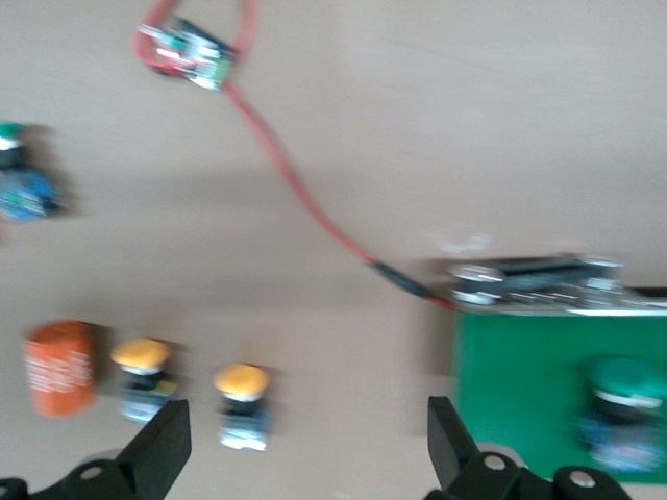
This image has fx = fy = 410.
In order to align with the conveyor belt, should the arm translate left or right?
Hmm, right.

Is the orange cylinder to your left, gripper-wise?
yes

how far the green-capped button from gripper fingers
The gap is 10.4 in.

So how far away from us is the conveyor belt in this picture?
11.9 in from the camera.

How far forward, along the gripper's axis, is the orange cylinder from the tips of the jaws?
7.9 in along the approach axis.

